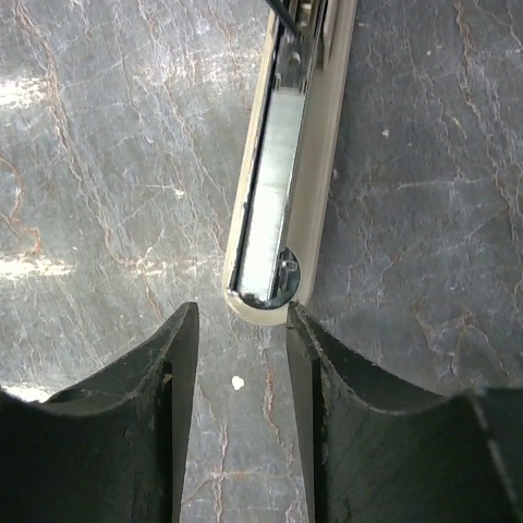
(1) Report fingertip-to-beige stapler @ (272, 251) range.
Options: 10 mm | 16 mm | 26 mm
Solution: 26 mm
